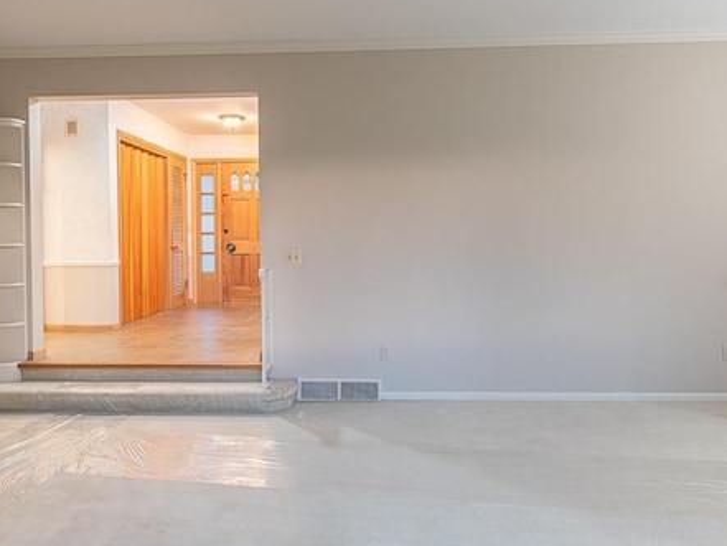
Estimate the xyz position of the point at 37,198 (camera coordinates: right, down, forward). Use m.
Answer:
(-2.64, -0.60, 5.12)

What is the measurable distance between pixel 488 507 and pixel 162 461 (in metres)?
1.80

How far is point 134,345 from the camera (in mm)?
5709

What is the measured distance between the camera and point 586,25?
4515mm

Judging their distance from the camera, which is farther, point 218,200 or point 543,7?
point 218,200

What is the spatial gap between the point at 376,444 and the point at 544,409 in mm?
1450

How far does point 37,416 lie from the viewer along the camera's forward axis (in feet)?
14.6

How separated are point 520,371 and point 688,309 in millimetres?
1326

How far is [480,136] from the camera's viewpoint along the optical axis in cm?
480

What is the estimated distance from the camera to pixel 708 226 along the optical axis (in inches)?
188

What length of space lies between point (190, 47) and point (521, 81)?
2.51 m

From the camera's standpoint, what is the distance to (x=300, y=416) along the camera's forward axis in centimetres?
446

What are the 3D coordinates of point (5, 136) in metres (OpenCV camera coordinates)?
(-2.80, -1.07, 4.95)

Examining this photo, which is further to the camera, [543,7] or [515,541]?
[543,7]

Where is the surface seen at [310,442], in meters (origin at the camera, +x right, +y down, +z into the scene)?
(-0.32, 1.03, 3.86)

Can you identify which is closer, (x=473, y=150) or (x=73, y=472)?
(x=73, y=472)

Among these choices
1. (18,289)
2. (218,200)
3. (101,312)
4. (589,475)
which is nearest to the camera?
(589,475)

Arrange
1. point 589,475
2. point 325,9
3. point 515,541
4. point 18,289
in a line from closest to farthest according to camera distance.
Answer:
point 515,541
point 589,475
point 325,9
point 18,289

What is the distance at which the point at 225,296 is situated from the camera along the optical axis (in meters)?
9.41

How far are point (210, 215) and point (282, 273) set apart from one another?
4852 mm

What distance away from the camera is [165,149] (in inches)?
327

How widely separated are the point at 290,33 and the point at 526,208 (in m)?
2.16

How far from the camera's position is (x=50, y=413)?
178 inches
